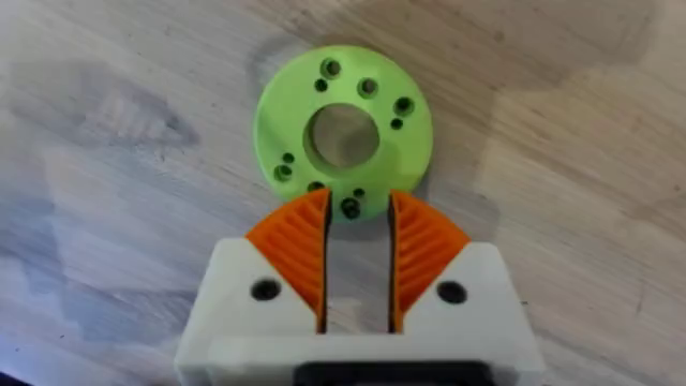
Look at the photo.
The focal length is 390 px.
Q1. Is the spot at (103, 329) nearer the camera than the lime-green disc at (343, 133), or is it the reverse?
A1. lime-green disc at (343, 133)

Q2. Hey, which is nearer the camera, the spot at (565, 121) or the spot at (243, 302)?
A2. spot at (243, 302)

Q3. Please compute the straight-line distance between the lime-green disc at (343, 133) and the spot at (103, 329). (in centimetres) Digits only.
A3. 21.7

